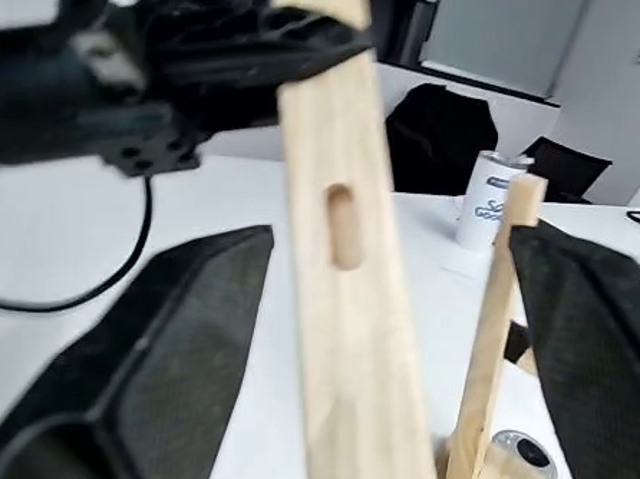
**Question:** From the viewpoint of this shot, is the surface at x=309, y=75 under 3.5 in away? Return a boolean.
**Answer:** False

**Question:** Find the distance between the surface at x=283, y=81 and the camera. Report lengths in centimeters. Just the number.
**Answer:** 17

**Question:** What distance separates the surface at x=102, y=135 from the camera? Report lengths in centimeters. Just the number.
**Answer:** 18

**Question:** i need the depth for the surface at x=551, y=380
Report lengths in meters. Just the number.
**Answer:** 0.08

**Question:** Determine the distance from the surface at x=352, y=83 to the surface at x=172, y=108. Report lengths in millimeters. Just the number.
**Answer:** 71

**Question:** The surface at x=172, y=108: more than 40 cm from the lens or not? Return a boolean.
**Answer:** False

